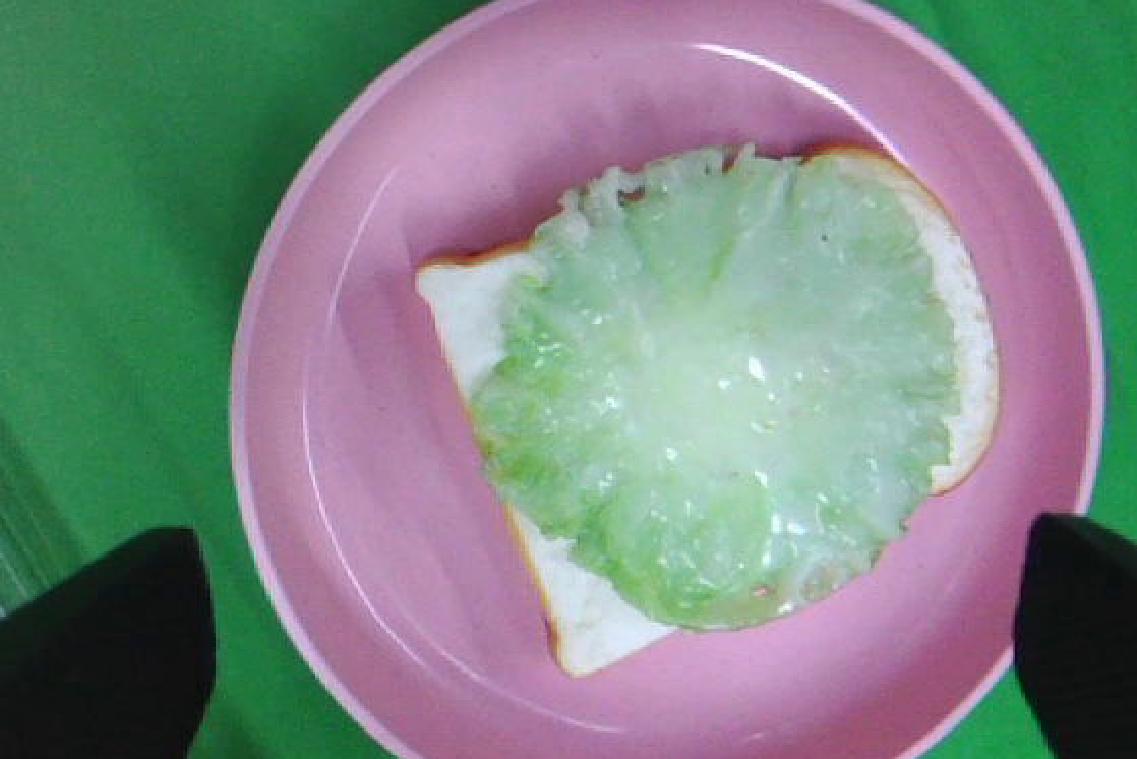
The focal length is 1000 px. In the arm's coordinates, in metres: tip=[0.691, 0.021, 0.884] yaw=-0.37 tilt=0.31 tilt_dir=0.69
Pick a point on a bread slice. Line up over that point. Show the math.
Bread slice: pixel (592, 625)
Going straight down, the gripper lands at: (529, 416)
Gap right in the picture ≈ 0.017 m
Gap up in the picture ≈ -0.052 m
Picture right, in the arm's axes = (cos(yaw), sin(yaw)) = (cos(-0.37), sin(-0.37)) = (0.932, -0.362)
Picture up, in the arm's axes = (-sin(yaw), cos(yaw)) = (0.362, 0.932)
Move = gap right × picture right + gap up × picture up = 0.017 × (0.932, -0.362) + (-0.052) × (0.362, 0.932) = (-0.003, -0.055) m
Target = tip + move = (0.691, 0.021) + (-0.003, -0.055) = (0.688, -0.034) m
Length of the move = √((-0.003)² + (-0.055)²) = 0.055 m
Already lined up (within 0.02 m)? 0.055 ≥ 0.02, so no
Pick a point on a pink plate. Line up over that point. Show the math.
Pink plate: pixel (714, 737)
Going straight down, the gripper lands at: (529, 416)
Gap right in the picture ≈ 0.051 m
Gap up in the picture ≈ -0.087 m
Picture right, in the arm's axes = (cos(yaw), sin(yaw)) = (cos(-0.37), sin(-0.37)) = (0.932, -0.362)
Picture up, in the arm's axes = (-sin(yaw), cos(yaw)) = (0.362, 0.932)
Move = gap right × picture right + gap up × picture up = 0.051 × (0.932, -0.362) + (-0.087) × (0.362, 0.932) = (0.016, -0.100) m
Target = tip + move = (0.691, 0.021) + (0.016, -0.100) = (0.707, -0.079) m
Length of the move = √(0.016² + (-0.100)²) = 0.101 m
Already lined up (within 0.02 m)? 0.101 ≥ 0.02, so no
